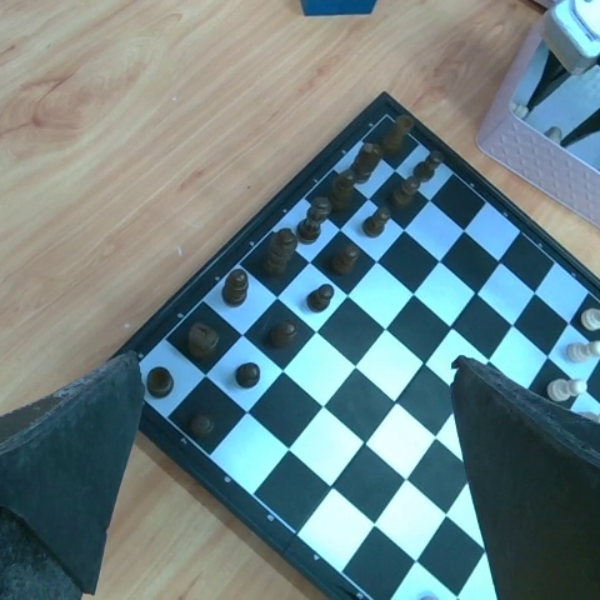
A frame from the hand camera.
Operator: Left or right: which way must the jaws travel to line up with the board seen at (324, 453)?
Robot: right
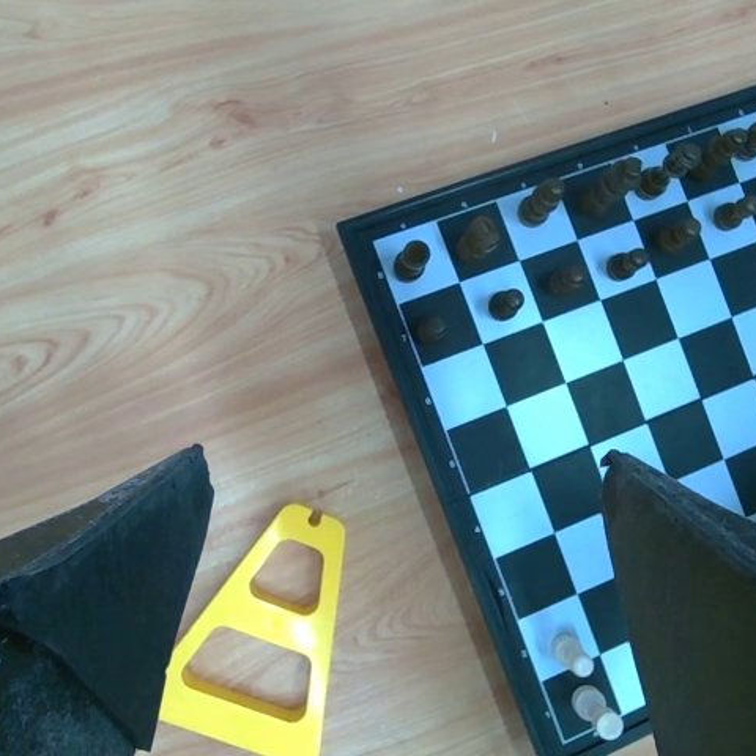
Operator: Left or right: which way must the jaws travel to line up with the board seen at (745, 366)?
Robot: right
